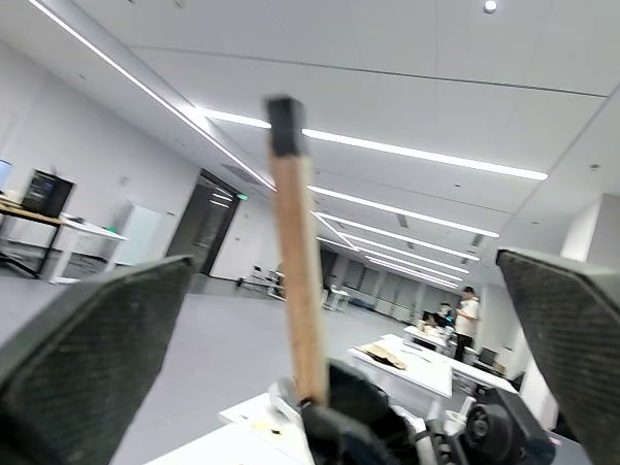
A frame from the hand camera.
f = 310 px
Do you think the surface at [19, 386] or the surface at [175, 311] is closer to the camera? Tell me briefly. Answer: Going with the surface at [19, 386].
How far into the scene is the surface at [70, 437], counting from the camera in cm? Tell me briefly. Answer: Estimated at 5.3 centimetres.
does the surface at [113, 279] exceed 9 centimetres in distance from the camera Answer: No.
